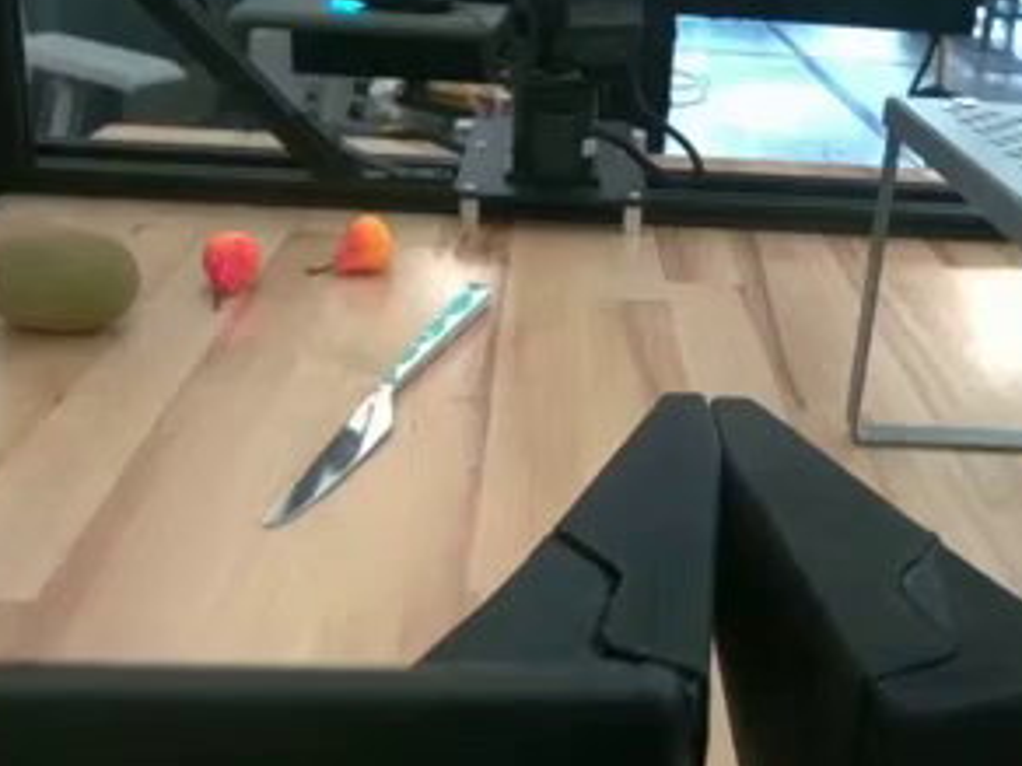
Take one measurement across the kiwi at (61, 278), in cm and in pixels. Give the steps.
Physical size ≈ 4.9 cm
Edge pixels: (61, 229), (61, 330)
Size in the image = 330 − 229 = 101 px
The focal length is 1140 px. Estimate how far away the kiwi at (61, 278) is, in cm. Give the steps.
Distance = focal length × physical size / size in the image = 1140 × 4.9 / 101 = 55.3 cm
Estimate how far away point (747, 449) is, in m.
0.09
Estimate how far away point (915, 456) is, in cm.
49.9
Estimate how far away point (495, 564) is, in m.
0.40
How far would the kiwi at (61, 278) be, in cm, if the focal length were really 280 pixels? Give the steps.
Distance = focal length × physical size / size in the image = 280 × 4.9 / 101 = 13.6 cm
